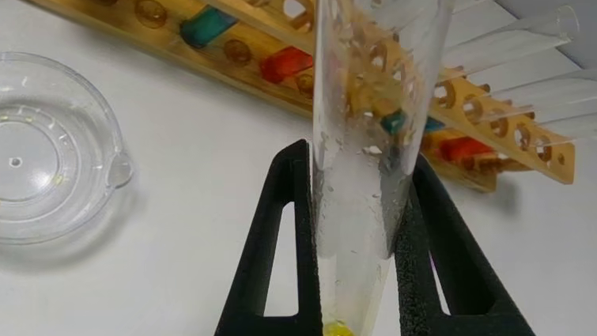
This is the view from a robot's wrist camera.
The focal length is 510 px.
further back: the spot at (547, 303) or the spot at (248, 73) = the spot at (547, 303)
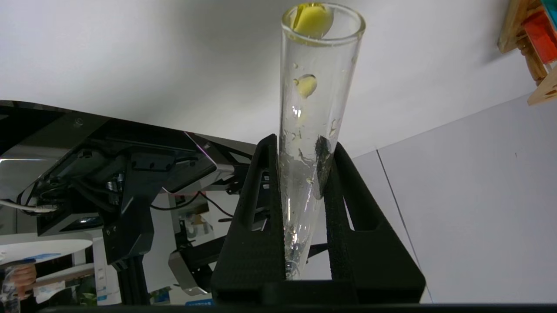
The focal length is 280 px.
further back: the spot at (53, 194) or the spot at (446, 222) = the spot at (446, 222)
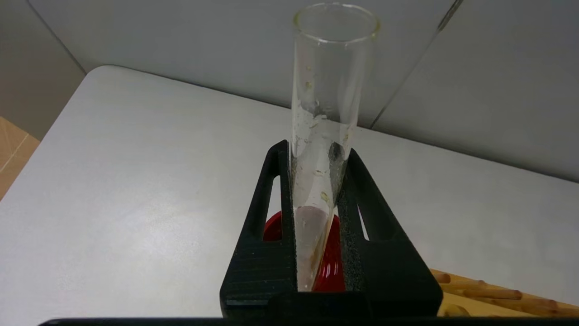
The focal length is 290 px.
further back: the spot at (69, 296) or the spot at (93, 164) = the spot at (93, 164)
